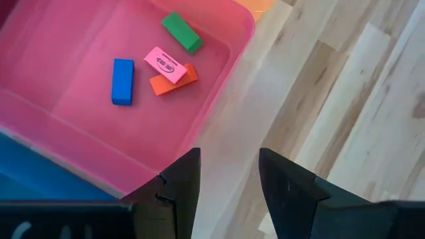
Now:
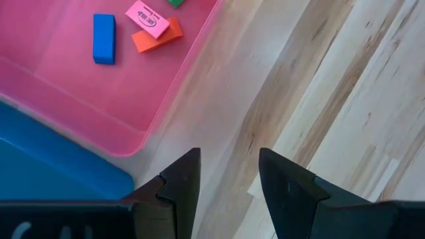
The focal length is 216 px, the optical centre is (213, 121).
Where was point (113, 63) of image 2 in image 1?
[131, 104]
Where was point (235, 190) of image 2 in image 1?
[247, 226]
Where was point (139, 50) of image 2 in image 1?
[156, 93]
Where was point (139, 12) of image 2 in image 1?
[157, 59]
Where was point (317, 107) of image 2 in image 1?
[321, 146]
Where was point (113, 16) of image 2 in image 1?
[132, 61]
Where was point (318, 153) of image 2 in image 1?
hidden
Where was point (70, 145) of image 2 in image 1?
[83, 185]
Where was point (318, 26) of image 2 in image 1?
[319, 73]
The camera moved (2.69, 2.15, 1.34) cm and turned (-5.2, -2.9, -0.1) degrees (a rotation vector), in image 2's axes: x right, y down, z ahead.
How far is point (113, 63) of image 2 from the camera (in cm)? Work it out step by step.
Same point in image 1: (131, 104)
Lens distortion: small
With the camera's turn undone = (131, 104) rotated by (5.2, 2.9, 0.1) degrees = (142, 84)
Parallax in x = 142 - 113 = 29 px
Pixels from centre = 142 - 213 = -71 px
Depth = (focal length * move right - pixels from centre * move ahead) / parallax = (216 * 2.69 - (-71) * 1.34) / 29 = (581.04 - (-95.14)) / 29 = 676.18 / 29 = 23.3 cm
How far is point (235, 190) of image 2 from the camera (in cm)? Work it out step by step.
Same point in image 1: (247, 226)
Lens distortion: small
With the camera's turn undone = (247, 226) rotated by (5.2, 2.9, 0.1) degrees = (257, 204)
Parallax in x = 257 - 235 = 22 px
Pixels from centre = 257 - 213 = 44 px
Depth = (focal length * move right - pixels from centre * move ahead) / parallax = (216 * 2.69 - 44 * 1.34) / 22 = (581.04 - 58.96) / 22 = 522.08 / 22 = 23.7 cm
